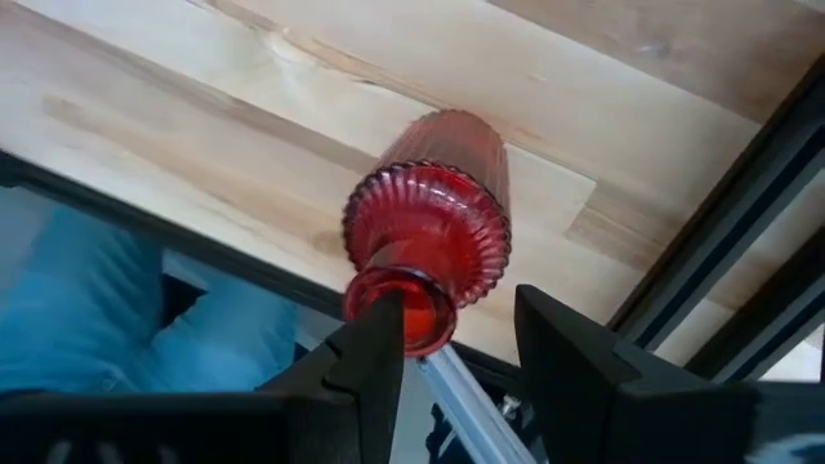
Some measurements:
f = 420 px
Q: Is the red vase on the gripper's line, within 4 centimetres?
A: Yes
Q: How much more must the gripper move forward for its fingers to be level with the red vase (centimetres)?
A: Around 3.5 centimetres
